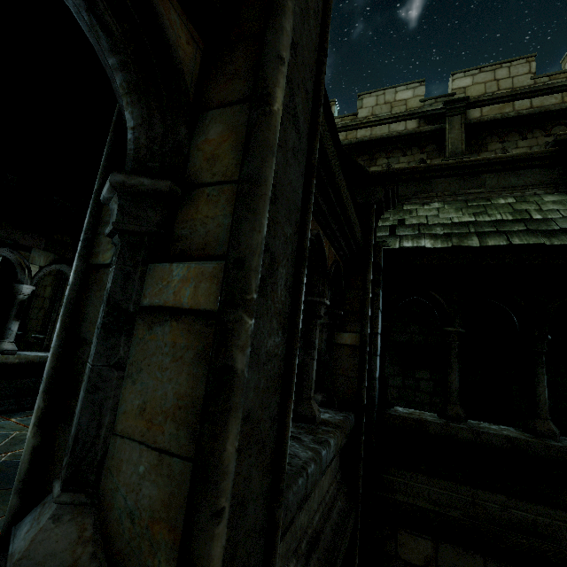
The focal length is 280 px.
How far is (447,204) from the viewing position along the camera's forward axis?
5.14 meters

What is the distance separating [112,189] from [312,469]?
6.37 feet

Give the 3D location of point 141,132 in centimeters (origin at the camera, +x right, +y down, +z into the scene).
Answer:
(-52, -55, 103)

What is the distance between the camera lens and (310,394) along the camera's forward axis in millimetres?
2902

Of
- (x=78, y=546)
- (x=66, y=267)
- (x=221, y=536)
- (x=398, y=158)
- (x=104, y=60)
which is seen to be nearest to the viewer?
(x=221, y=536)

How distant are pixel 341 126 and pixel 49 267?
9771 mm

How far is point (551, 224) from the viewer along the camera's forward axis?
3.96 metres

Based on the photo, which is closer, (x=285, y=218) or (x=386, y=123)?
(x=285, y=218)

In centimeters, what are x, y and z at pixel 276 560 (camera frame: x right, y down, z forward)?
(-2, 99, 102)

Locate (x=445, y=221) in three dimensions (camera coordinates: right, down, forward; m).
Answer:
(2.65, -1.01, 4.65)

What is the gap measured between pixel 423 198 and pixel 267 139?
566 centimetres

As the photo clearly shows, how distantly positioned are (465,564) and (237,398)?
4434 mm

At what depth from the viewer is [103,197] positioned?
1.07 m

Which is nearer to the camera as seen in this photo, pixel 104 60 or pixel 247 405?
pixel 247 405

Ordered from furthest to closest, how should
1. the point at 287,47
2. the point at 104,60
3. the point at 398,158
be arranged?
1. the point at 398,158
2. the point at 104,60
3. the point at 287,47

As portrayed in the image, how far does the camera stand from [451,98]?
28.2 feet

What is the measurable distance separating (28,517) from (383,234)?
15.9ft

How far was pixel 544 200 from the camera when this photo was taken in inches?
178

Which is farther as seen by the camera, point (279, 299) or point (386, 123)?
point (386, 123)

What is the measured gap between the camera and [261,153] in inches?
34.6

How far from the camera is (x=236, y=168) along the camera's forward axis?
0.96m

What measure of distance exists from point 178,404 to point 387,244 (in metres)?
4.20

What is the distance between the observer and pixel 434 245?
4.16 metres
